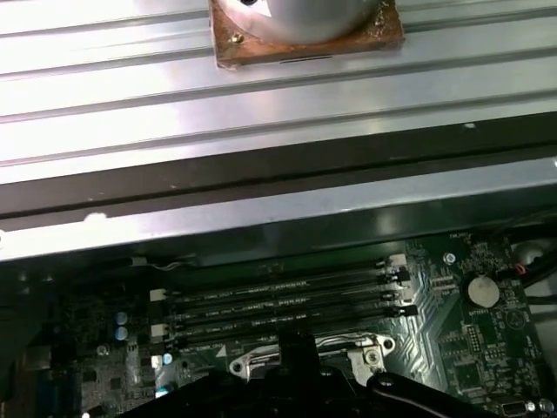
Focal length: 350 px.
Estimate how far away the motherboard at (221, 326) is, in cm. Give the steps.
Real span ~ 29.9 cm
Endpoints: (55, 330), (529, 320)
Apparent span = sqrt((529 - 55)**2 + (330 - 320)**2) = 474 px
Depth = focal length * real span / apparent span = 350 * 29.9 / 474 = 22.1 cm
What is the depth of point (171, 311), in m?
0.208
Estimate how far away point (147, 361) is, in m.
0.212
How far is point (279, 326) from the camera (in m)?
0.215
